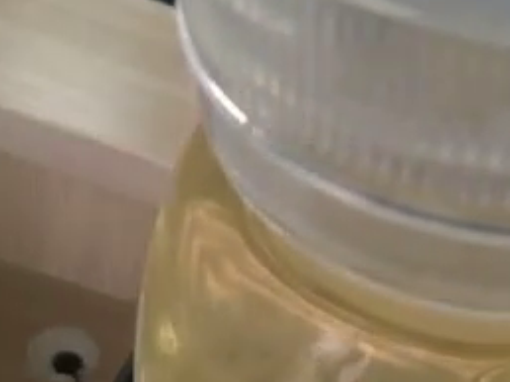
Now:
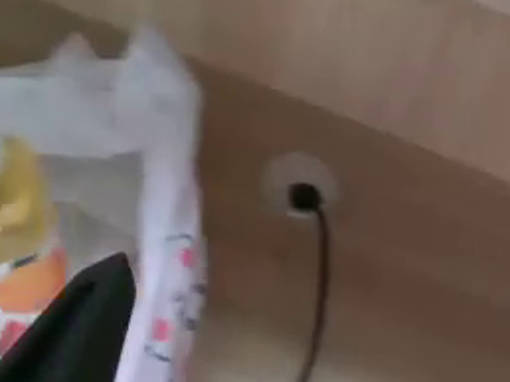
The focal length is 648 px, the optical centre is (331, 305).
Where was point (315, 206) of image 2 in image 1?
[74, 371]
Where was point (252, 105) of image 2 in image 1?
[21, 289]
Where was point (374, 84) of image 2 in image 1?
[129, 268]
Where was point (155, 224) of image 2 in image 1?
out of view
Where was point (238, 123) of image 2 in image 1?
[6, 304]
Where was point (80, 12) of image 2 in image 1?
out of view
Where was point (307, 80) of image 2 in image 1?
[72, 266]
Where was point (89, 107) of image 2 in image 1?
out of view
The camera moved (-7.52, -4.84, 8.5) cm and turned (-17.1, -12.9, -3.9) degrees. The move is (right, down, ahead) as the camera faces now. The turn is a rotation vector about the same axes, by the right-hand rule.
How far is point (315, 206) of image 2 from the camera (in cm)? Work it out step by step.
Match in image 1: (74, 371)
Lens distortion: small
Corrected for the turn = (74, 371) rotated by (17.1, 12.9, 3.9) degrees = (232, 165)
Parallax in x = 232 − 315 = -83 px
Pixels from centre = 232 − 331 = -99 px
Depth = (focal length × move right − pixels from centre × move ahead) ÷ parallax = (648 × (-7.52) − (-99) × 8.5) ÷ (-83) = (-4872.96 − (-841.5)) ÷ (-83) = -4031.46 ÷ (-83) = 48.6 cm
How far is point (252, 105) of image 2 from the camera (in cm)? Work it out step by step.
Match in image 1: (21, 289)
Lens distortion: small
Corrected for the turn = (21, 289) rotated by (17.1, 12.9, 3.9) degrees = (182, 80)
Parallax in x = 182 − 252 = -70 px
Pixels from centre = 182 − 331 = -149 px
Depth = (focal length × move right − pixels from centre × move ahead) ÷ parallax = (648 × (-7.52) − (-149) × 8.5) ÷ (-70) = (-4872.96 − (-1266.5)) ÷ (-70) = -3606.46 ÷ (-70) = 51.5 cm
